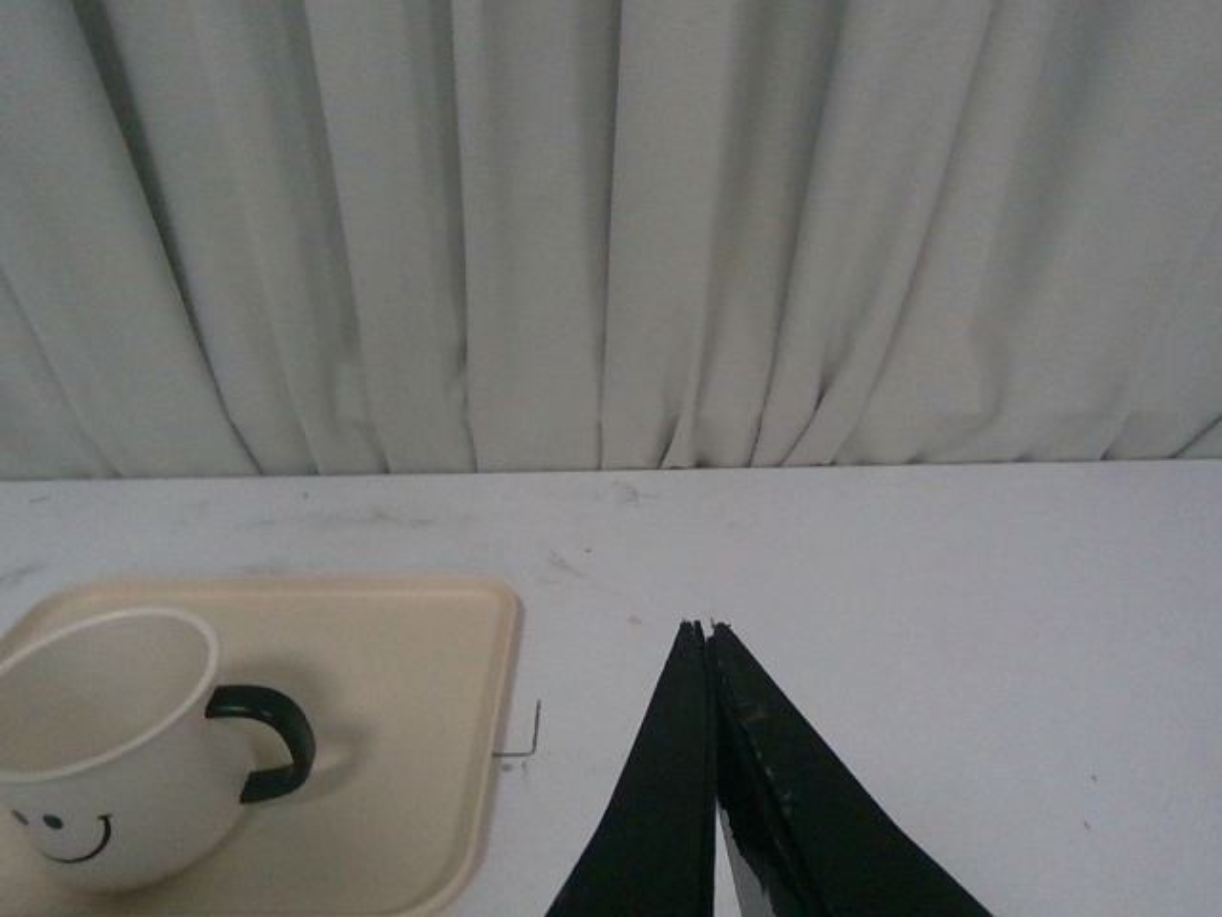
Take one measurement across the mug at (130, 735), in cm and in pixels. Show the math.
True size ≈ 11.8 cm
Edge pixels: (55, 633), (213, 848)
Size in the image = √((213 - 55)² + (848 - 633)²) = 267 px
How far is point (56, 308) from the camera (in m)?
0.516
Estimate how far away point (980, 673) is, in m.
0.443
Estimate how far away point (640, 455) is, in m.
0.619
